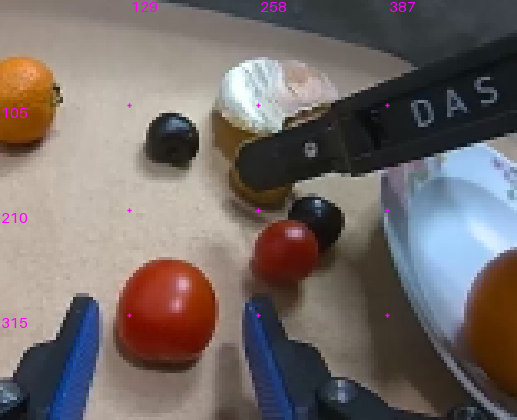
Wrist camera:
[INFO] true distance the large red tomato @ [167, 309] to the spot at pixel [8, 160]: 95 mm
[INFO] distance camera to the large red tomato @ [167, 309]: 122 mm
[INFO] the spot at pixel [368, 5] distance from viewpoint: 332 mm
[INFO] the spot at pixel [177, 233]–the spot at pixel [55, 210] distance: 48 mm
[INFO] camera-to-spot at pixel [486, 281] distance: 181 mm
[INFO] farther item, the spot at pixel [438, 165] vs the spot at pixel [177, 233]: The spot at pixel [438, 165]
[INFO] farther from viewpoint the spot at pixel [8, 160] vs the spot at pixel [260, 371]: The spot at pixel [8, 160]
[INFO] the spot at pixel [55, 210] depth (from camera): 153 mm
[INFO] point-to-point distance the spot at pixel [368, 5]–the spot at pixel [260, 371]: 322 mm
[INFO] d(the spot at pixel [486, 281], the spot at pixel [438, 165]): 83 mm
